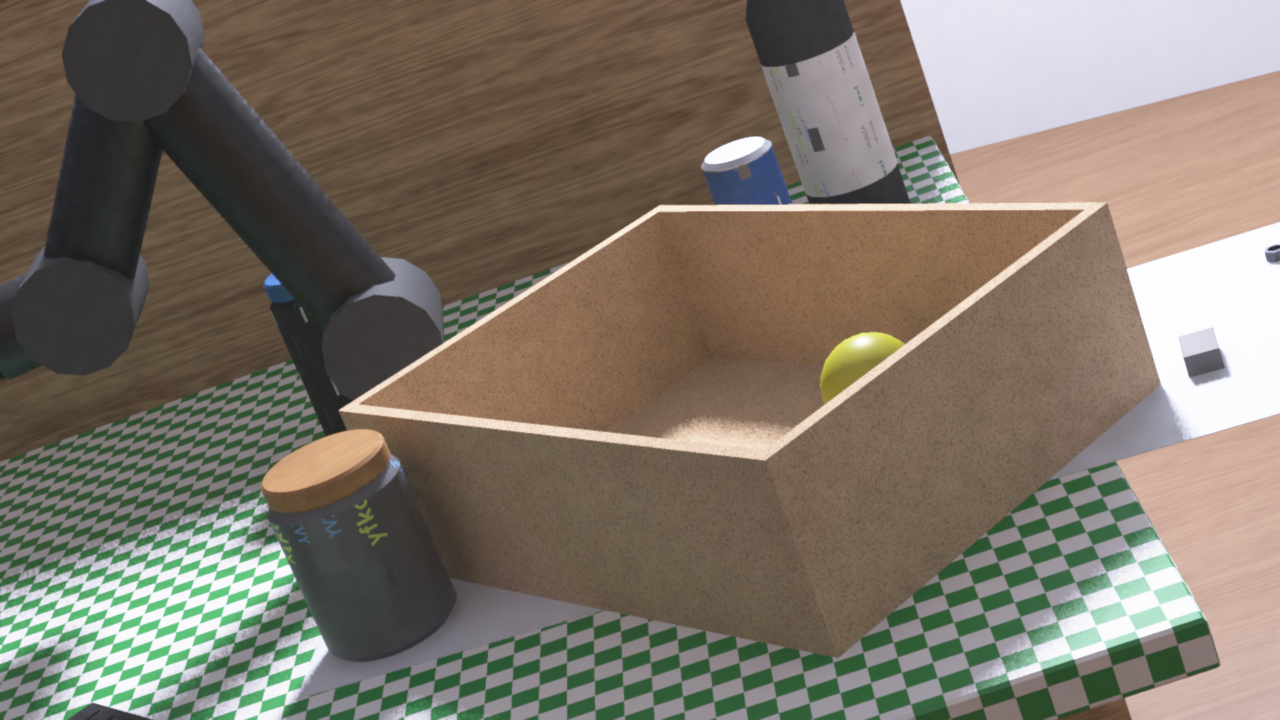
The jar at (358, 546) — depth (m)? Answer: About 1.38 m.
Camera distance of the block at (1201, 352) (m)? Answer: Maybe 1.37 m.
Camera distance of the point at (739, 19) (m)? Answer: Roughly 1.95 m from the viewpoint.
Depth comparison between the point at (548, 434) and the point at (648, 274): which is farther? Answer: It's the point at (648, 274).
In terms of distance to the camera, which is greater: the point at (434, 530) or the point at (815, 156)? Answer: I think the point at (815, 156).
